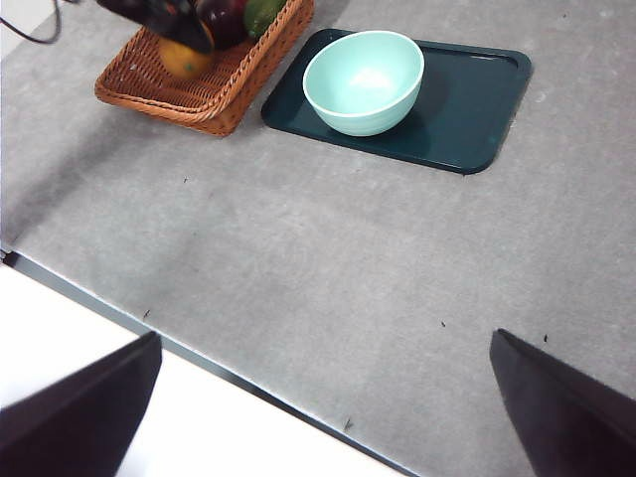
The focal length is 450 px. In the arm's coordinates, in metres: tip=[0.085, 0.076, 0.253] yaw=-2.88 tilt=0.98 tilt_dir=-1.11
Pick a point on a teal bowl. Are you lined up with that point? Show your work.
Teal bowl: pixel (363, 79)
Going straight down, the gripper lands at: (420, 460)
Offset right in the picture ≈ -0.018 m
Offset up in the picture ≈ 0.373 m
Picture right, in the arm's axes = (cos(yaw), sin(yaw)) = (cos(-2.88), sin(-2.88)) = (-0.966, -0.259)
Picture up, in the arm's axes = (-sin(yaw), cos(yaw)) = (0.259, -0.966)
Move = offset right × picture right + offset up × picture up = -0.018 × (-0.966, -0.259) + 0.373 × (0.259, -0.966) = (0.114, -0.356) m
New position = tip + move = (0.085, 0.076) + (0.114, -0.356) = (0.199, -0.280) m
Length of the move = √(0.114² + (-0.356)²) = 0.374 m
Lined up (within 0.02 m)? 0.374 ≥ 0.02, so no
